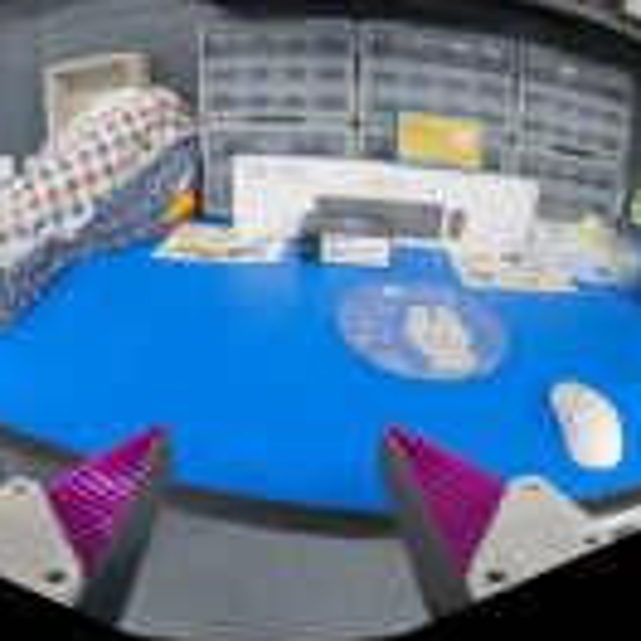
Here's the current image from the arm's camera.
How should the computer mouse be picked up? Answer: Grip it gently by its two long sides and lift it straight up so its smooth shell doesn't slip or get scratched.
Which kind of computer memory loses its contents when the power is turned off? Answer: RAM, or volatile memory
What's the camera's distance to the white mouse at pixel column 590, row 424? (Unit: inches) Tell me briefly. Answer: Depth: 12.7 inches.
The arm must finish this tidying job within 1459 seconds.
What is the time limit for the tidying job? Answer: The job must be finished within 1459 seconds.
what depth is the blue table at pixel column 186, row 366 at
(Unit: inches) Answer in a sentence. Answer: It's about 16.6 inches away.
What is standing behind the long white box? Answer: Clear plastic storage drawers
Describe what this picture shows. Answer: A gripper with two purple ribbed fingers faces a blue tabletop holding a white computer mouse, a round mat with a cartoon character, some boxes and cards, and patterned fabric, with clear storage drawers behind.
